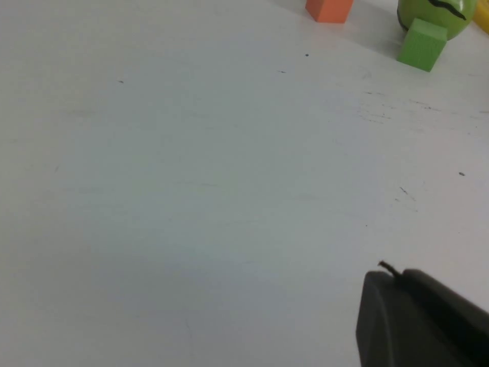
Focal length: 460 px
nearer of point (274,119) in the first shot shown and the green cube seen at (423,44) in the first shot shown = point (274,119) in the first shot shown
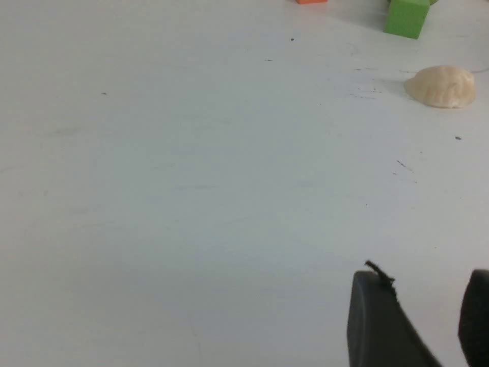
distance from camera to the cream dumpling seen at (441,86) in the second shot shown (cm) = 37.4
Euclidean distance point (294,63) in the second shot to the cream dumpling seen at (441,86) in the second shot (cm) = 12.4
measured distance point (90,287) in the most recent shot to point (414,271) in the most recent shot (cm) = 17.1
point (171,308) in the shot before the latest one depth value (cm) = 21.9
